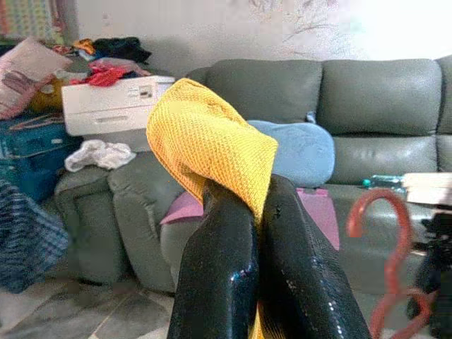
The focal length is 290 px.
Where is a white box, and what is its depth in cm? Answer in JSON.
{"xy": [110, 114], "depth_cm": 104.2}
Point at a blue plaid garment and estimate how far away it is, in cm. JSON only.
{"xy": [33, 236], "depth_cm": 75.1}
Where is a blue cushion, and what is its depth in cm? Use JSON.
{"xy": [305, 155], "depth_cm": 117.5}
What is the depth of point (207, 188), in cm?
8.4
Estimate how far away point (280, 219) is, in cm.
6.6
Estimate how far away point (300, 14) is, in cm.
133.9
